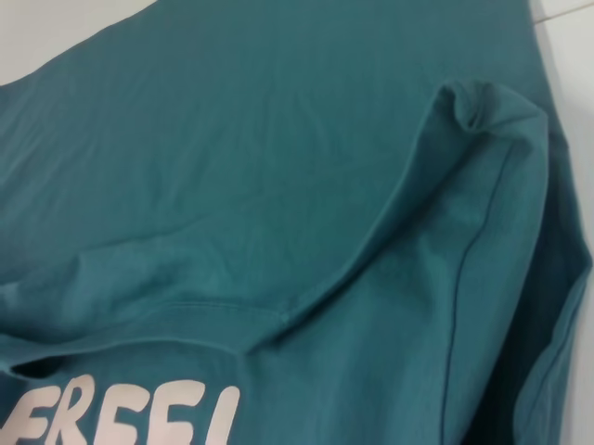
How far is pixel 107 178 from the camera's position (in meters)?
0.434

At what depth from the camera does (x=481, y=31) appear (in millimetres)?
308

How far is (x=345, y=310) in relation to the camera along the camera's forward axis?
27.1 centimetres

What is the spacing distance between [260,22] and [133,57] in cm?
14.0

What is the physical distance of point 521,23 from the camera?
0.297 metres

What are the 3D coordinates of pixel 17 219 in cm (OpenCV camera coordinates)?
(-23.9, -0.5, 47.5)

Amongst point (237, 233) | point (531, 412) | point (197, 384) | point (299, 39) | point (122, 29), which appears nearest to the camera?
point (531, 412)

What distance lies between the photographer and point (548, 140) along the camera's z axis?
0.258 meters

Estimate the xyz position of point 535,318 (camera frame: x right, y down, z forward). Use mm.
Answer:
(93, 37, 226)

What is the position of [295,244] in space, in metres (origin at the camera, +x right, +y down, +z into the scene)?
(-0.004, 0.011, 0.307)

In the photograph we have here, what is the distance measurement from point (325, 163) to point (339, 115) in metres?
0.033

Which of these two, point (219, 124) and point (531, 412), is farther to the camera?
point (219, 124)

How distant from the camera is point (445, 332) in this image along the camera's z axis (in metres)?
0.240

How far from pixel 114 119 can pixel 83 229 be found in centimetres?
10.3

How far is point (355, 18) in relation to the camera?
36.8 cm

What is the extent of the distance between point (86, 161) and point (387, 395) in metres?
0.328

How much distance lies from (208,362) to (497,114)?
19.4 centimetres

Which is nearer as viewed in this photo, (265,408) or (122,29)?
(265,408)

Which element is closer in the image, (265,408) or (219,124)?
(265,408)

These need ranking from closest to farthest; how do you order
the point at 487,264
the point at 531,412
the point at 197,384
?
1. the point at 531,412
2. the point at 487,264
3. the point at 197,384

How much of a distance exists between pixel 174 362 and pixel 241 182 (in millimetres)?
116

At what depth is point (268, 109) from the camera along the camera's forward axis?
0.371 metres

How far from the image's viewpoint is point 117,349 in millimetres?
338
